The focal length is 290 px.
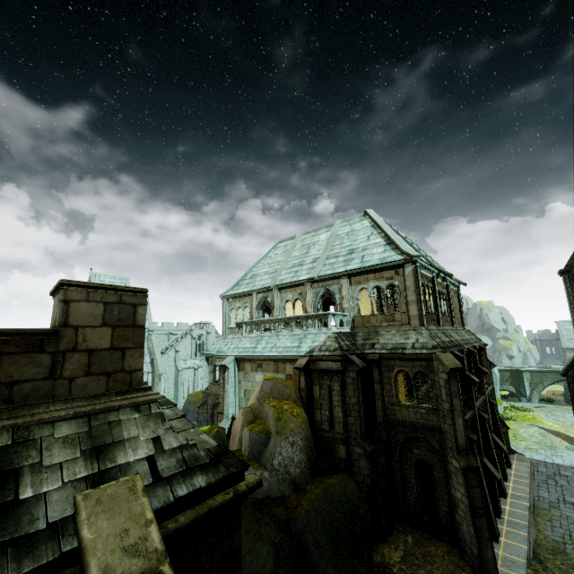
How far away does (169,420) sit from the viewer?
5184 mm

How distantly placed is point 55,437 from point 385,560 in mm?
15828

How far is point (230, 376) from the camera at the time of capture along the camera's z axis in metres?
21.0

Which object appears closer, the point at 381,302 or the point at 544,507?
the point at 544,507

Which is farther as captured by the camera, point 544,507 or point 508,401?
point 508,401

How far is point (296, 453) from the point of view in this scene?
13.2m

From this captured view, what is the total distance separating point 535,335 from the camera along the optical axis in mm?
69375

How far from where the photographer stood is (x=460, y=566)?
493 inches

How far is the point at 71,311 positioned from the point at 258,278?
74.5 feet

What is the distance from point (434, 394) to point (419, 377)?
20.6 feet

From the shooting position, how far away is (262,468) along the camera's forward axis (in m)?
13.3

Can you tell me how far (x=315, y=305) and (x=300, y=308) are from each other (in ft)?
48.1

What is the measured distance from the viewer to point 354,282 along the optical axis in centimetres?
1969

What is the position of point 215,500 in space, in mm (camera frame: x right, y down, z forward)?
(-1167, 3488, 4699)

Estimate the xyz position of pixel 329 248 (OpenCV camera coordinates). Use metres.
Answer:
(3.46, -3.09, 23.30)

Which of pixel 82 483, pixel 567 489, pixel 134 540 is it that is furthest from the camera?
pixel 567 489

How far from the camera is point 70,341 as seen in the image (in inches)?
183

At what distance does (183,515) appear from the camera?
4316 millimetres

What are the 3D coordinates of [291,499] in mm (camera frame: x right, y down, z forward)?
(213, 9169, 12406)

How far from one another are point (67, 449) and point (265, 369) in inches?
633

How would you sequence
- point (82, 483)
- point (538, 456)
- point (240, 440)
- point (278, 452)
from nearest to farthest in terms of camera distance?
point (82, 483) < point (278, 452) < point (240, 440) < point (538, 456)

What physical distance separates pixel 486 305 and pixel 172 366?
75637 mm

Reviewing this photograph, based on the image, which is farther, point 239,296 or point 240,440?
point 239,296
